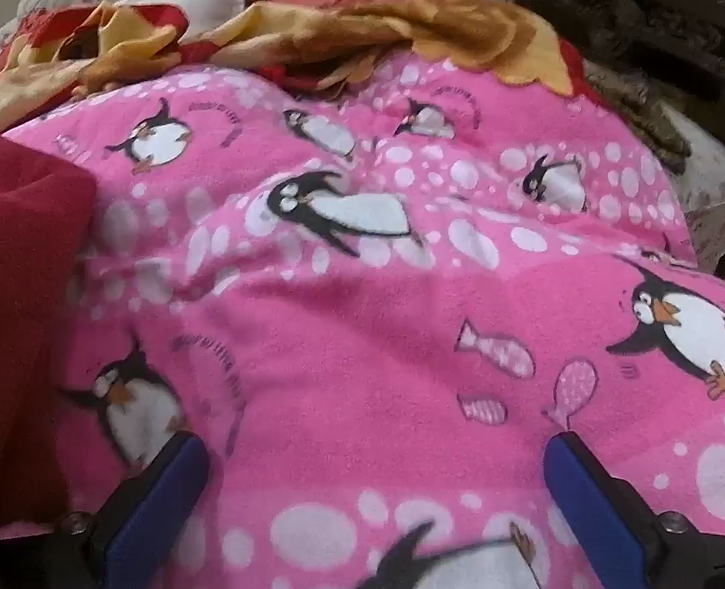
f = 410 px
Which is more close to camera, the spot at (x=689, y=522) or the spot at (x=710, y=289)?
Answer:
the spot at (x=689, y=522)
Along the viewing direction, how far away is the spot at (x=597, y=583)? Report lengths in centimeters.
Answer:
7.1cm
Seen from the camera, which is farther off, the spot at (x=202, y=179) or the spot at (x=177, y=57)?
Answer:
the spot at (x=177, y=57)
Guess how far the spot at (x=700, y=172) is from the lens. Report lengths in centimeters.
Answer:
33.5cm
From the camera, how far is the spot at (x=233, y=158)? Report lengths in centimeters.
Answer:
16.7cm
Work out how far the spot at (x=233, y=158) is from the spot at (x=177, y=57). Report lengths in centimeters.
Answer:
20.2cm
